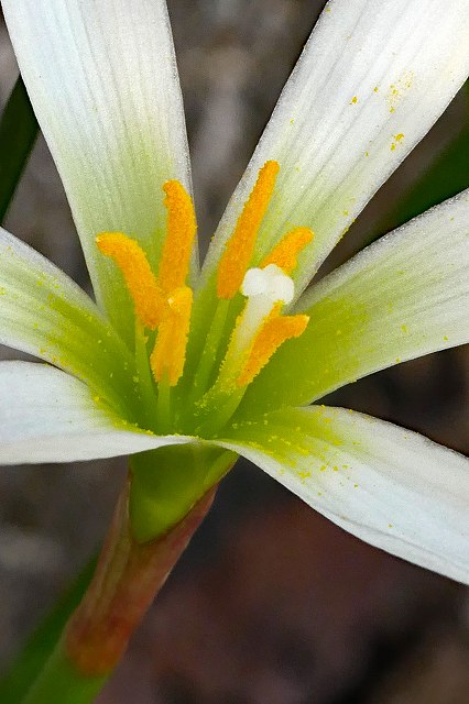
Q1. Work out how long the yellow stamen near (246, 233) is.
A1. 0.011 metres

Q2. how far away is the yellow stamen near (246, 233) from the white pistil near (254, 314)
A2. 0.007 metres

